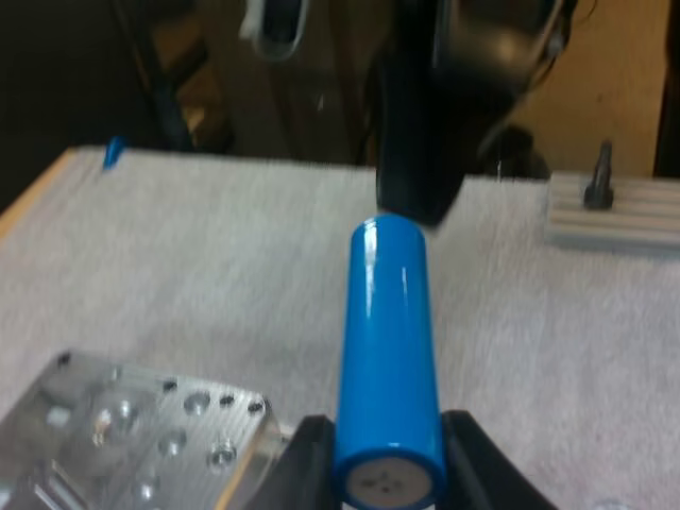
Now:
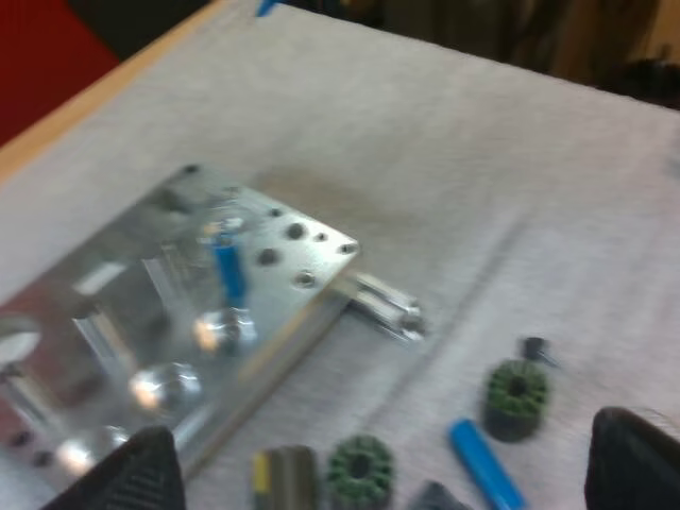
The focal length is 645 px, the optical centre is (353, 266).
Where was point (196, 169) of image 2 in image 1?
[68, 358]
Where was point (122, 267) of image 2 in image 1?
[7, 496]
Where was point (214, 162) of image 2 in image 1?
[88, 337]
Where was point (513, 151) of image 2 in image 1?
hidden
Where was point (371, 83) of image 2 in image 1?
[239, 215]
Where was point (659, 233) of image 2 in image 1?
[553, 305]
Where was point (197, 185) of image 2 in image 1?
[72, 376]
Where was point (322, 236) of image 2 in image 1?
[226, 399]
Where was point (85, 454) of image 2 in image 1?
out of view
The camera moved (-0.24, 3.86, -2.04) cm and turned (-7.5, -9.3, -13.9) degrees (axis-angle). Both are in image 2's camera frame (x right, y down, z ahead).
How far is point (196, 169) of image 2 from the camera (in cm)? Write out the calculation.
In image 1: (68, 358)
Lens distortion: small
Without the rotation = (68, 358) rotated by (7.5, 9.3, 13.9) degrees = (183, 216)
Shift in y = 216 − 169 = 47 px
Pixels from centre = 216 − 266 = -50 px
Depth = (focal length × move down − pixels from centre × move ahead) / shift = (645 × 3.86 − (-50) × (-2.04)) / 47 = (2489.7 − 102) / 47 = 2387.7 / 47 = 50.8 cm
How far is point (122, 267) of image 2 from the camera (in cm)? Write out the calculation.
In image 1: (7, 496)
Lens distortion: small
Without the rotation = (7, 496) rotated by (7.5, 9.3, 13.9) degrees = (109, 324)
Shift in y = 324 − 267 = 57 px
Pixels from centre = 324 − 266 = 58 px
Depth = (focal length × move down − pixels from centre × move ahead) / shift = (645 × 3.86 − 58 × (-2.04)) / 57 = (2489.7 − (-118.32)) / 57 = 2608.02 / 57 = 45.8 cm
